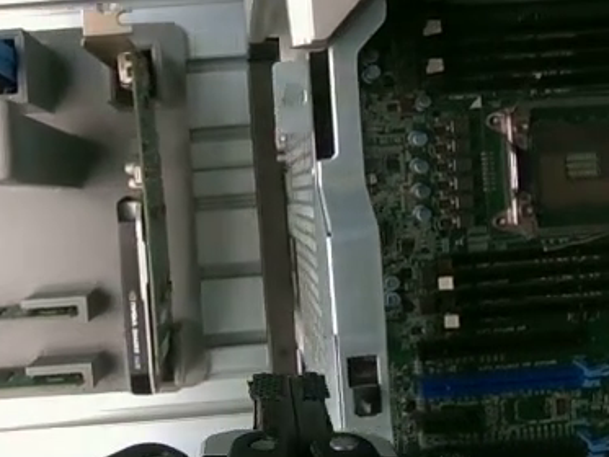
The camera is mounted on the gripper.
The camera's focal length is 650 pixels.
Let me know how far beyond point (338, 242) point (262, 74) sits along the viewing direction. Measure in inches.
6 in
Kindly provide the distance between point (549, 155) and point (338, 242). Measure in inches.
8 in
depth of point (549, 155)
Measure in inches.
14 in
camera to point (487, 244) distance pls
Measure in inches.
15 in
